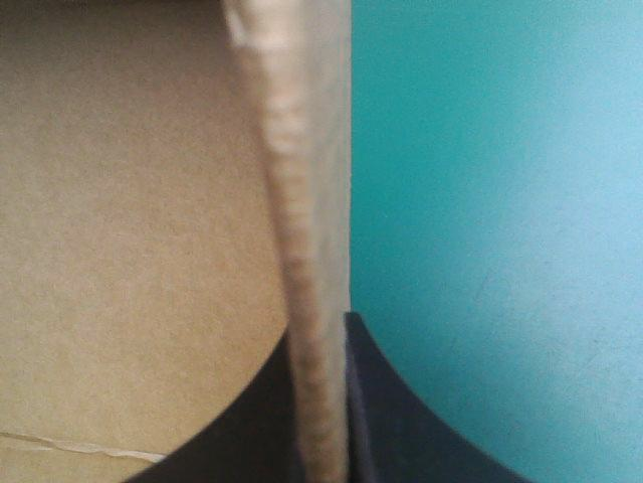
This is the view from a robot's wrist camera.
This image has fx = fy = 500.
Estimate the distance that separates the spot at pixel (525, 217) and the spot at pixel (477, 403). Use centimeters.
About 13.8 centimeters.

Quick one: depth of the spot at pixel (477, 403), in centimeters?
About 34.4 centimeters.

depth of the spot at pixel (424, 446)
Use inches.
About 2.7 inches.

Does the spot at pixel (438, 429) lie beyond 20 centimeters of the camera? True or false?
False.

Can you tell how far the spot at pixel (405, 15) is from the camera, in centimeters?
About 47.4 centimeters.

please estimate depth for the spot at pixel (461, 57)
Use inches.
About 17.0 inches.

